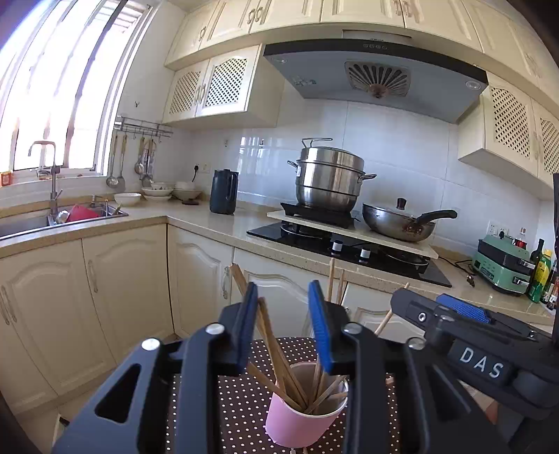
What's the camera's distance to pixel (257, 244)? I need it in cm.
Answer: approximately 71.2 centimeters
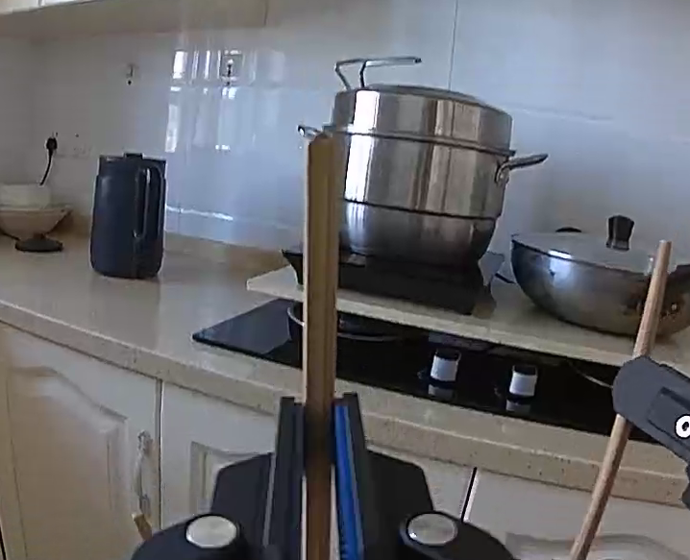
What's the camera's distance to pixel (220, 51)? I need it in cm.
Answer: approximately 128.2 centimeters
